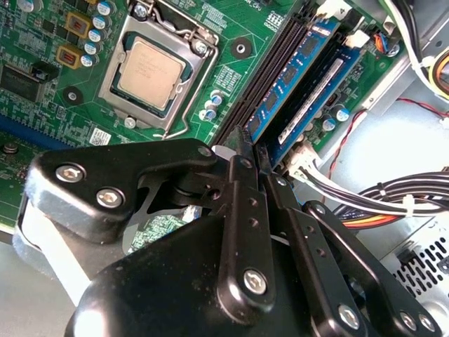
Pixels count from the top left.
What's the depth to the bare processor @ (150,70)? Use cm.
The bare processor @ (150,70) appears at a camera distance of 16 cm.
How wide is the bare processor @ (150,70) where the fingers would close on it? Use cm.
Width-wise, the bare processor @ (150,70) comes in at 3 cm.
